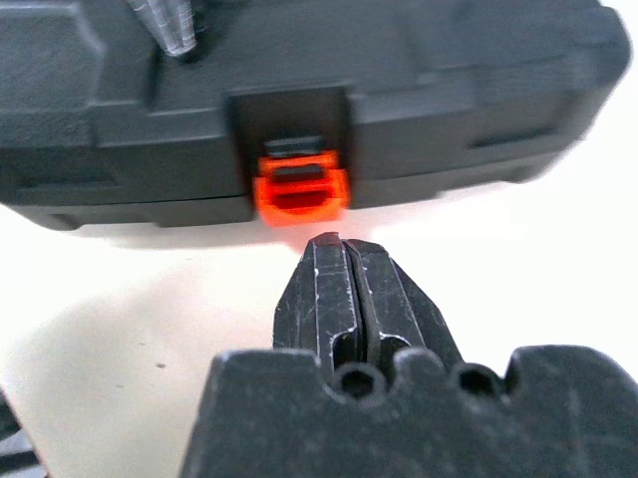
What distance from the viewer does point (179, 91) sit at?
4.32 inches

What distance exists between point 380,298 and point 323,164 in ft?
0.207

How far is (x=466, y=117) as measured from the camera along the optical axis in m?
0.111

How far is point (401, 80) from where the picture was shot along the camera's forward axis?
0.111 meters

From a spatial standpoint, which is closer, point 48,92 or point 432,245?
point 48,92

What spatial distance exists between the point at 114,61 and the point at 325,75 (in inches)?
2.37

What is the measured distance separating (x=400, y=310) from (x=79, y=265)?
137 mm

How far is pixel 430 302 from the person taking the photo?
7.0 centimetres

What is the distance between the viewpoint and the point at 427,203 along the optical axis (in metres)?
0.155

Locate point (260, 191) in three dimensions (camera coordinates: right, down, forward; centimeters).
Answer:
(-1.8, -1.4, 12.3)

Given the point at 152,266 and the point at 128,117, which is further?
the point at 152,266

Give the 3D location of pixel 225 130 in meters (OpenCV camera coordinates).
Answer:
(-0.025, -0.028, 0.106)

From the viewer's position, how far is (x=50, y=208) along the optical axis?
123 mm

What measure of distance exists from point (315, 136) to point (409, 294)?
0.066 meters

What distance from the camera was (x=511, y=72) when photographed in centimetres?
11.3

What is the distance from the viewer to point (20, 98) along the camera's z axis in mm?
107

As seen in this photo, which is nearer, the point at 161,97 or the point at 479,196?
the point at 161,97

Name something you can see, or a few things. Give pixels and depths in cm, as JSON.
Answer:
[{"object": "latch", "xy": [300, 188], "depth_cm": 12.3}]
